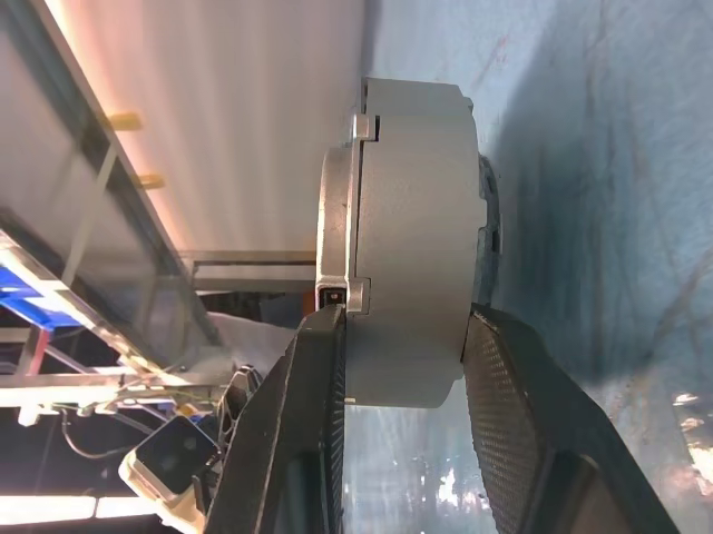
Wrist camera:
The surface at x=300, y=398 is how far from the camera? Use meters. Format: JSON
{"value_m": 0.067}
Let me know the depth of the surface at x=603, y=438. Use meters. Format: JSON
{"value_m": 0.060}
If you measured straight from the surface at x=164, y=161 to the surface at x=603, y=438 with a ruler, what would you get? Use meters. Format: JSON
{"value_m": 0.863}
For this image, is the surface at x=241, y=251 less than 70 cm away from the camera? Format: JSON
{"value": false}
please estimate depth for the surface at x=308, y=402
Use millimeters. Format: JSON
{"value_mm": 66}
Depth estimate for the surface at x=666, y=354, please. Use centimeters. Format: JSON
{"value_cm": 8.7}
